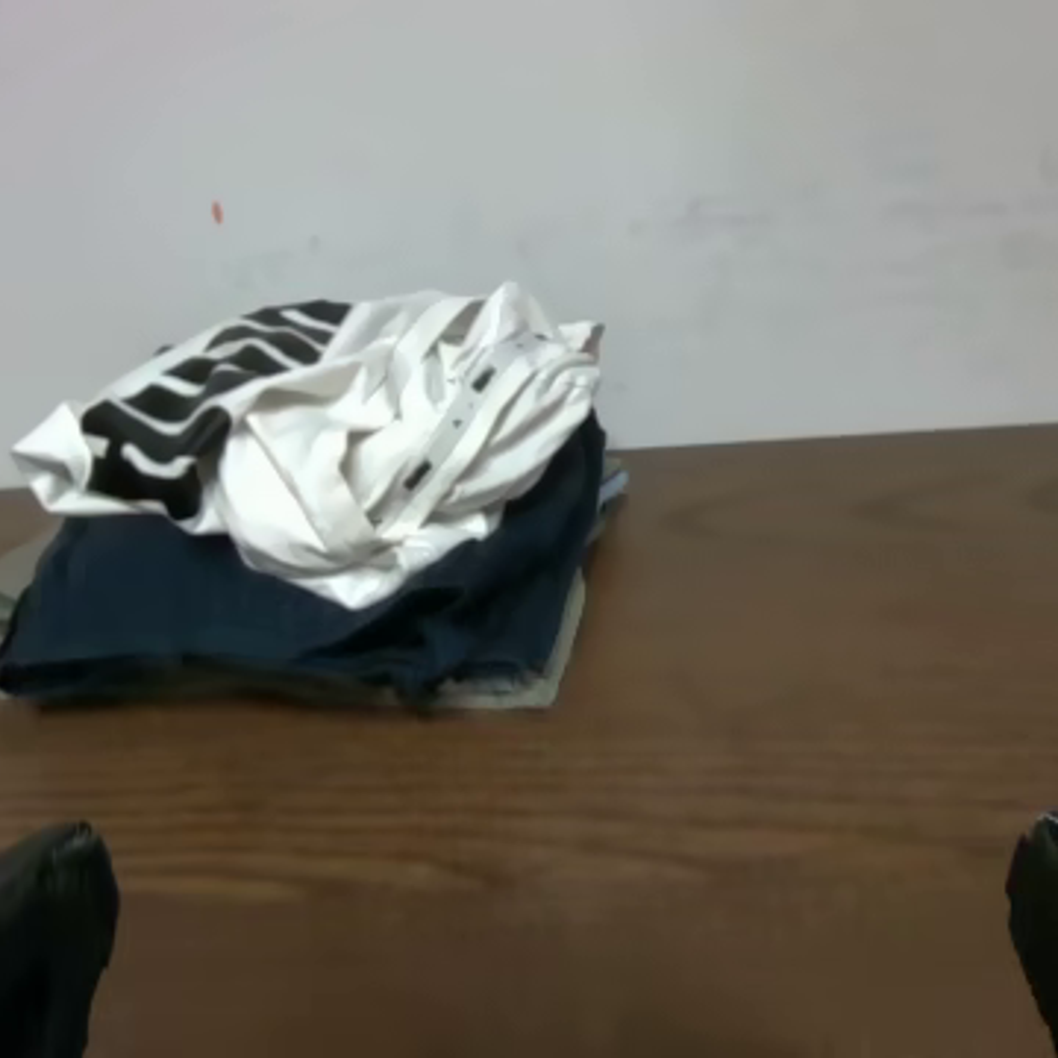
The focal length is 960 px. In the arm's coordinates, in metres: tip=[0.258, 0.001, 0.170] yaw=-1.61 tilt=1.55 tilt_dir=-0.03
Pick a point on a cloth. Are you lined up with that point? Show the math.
Cloth: at (333, 436)
Spot straight below the gripper: below the image
Gap right in the image ≈ -0.096 m
Gap up in the image ≈ 0.286 m
Image right, in the arm's axes = (cos(yaw), sin(yaw)) = (cos(-1.61), sin(-1.61)) = (-0.039, -0.999)
Image up, in the arm's axes = (-sin(yaw), cos(yaw)) = (0.999, -0.039)
Move = gap right × image right + gap up × image up = -0.096 × (-0.039, -0.999) + 0.286 × (0.999, -0.039) = (0.289, 0.085) m
Target = tip + move = (0.258, 0.001) + (0.289, 0.085) = (0.547, 0.086) m
Length of the move = √(0.289² + 0.085²) = 0.301 m
Lined up (within 0.02 m)? 0.301 ≥ 0.02, so no
